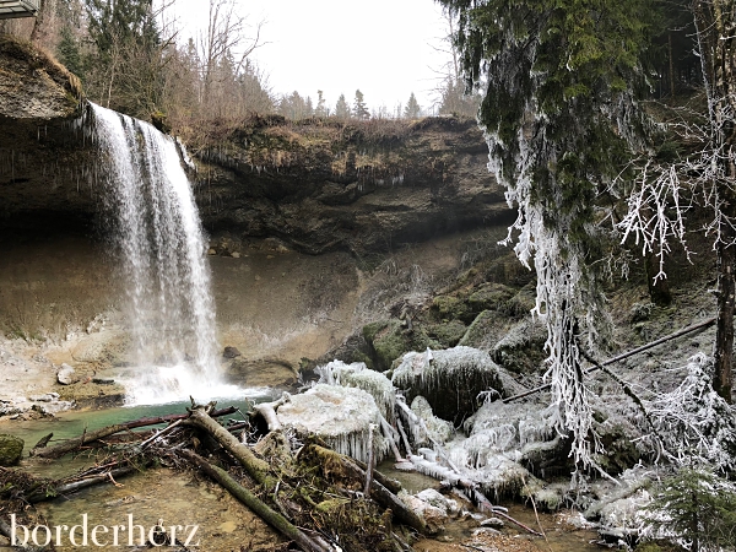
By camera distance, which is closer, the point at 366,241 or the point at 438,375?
the point at 438,375

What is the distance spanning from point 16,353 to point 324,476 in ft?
46.1

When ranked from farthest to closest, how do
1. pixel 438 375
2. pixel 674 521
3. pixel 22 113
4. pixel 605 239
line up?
pixel 22 113 → pixel 438 375 → pixel 605 239 → pixel 674 521

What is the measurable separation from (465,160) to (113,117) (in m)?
13.0

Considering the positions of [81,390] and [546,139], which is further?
[81,390]

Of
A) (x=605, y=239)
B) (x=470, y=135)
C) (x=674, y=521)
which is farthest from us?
(x=470, y=135)

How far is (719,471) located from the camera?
178 inches

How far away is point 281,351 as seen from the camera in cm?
1852

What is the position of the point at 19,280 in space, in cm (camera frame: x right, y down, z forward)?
(-1181, 15, 1543)

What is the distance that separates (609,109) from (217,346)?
52.3ft

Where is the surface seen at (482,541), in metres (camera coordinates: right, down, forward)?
(1.11, 2.57, 4.41)

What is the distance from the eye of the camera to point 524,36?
16.7 feet

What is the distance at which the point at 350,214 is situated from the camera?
66.4ft

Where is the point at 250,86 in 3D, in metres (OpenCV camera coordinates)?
(-5.96, -9.64, 23.19)

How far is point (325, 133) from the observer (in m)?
18.7

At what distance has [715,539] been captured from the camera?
9.62ft

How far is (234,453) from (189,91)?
19.6 m

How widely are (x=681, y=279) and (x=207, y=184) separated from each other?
15536mm

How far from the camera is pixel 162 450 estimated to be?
15.3 feet

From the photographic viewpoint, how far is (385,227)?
2052cm

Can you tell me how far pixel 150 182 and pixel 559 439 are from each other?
1460cm

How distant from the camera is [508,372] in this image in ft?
28.7

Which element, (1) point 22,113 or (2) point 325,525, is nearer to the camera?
(2) point 325,525
